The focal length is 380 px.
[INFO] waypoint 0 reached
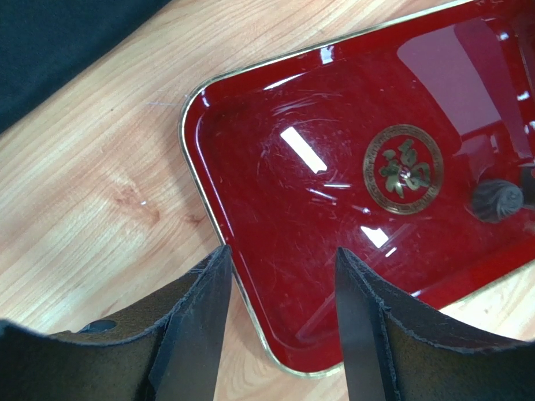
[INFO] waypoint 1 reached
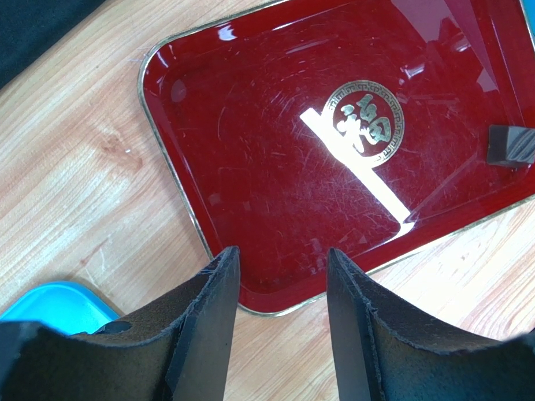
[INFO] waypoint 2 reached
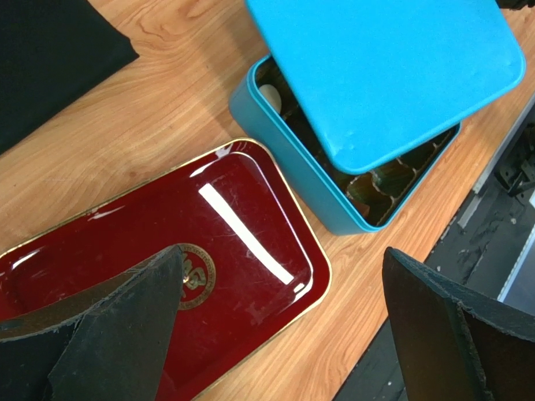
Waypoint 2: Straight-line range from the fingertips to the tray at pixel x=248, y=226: 7.8 inches.
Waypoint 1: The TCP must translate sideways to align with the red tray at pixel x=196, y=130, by 2.1 inches to the left.
